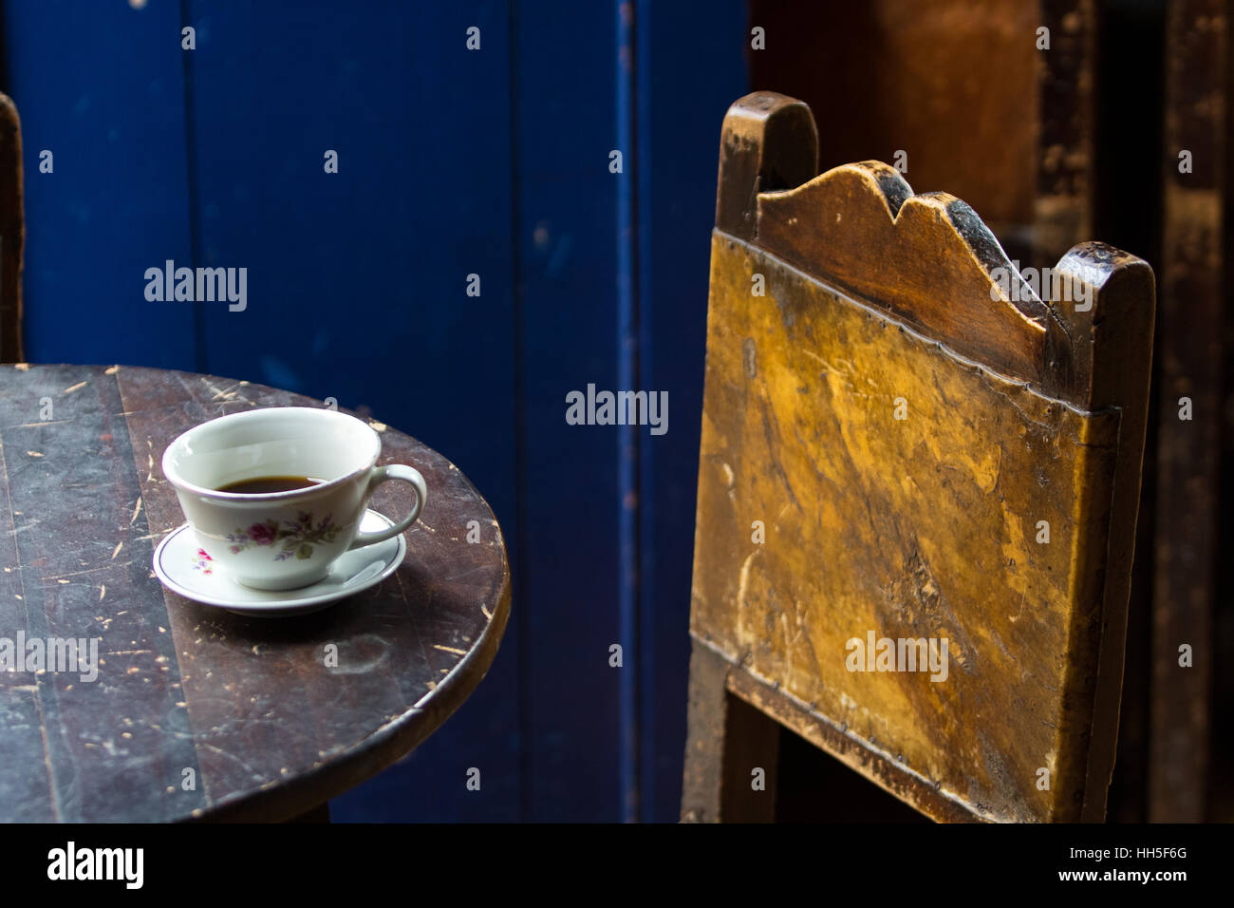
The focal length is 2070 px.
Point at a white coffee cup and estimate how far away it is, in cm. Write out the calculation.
Location: (291, 516)
Edge pixels: (176, 491), (427, 491)
Size in the image = 427 - 176 = 251 px
Real size ≈ 11.7 cm
Distance from the camera = focal length × real size / size in the image = 2070 × 11.7 / 251 = 96.5 cm
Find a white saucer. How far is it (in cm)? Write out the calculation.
Location: (283, 600)
Edge pixels: (159, 578), (401, 561)
Size in the image = √((401 - 159)² + (578 - 561)²) = 243 px
Real size ≈ 11.4 cm
Distance from the camera = focal length × real size / size in the image = 2070 × 11.4 / 243 = 97.1 cm
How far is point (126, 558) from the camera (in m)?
1.018
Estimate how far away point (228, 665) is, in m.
0.923
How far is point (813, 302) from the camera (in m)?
1.073
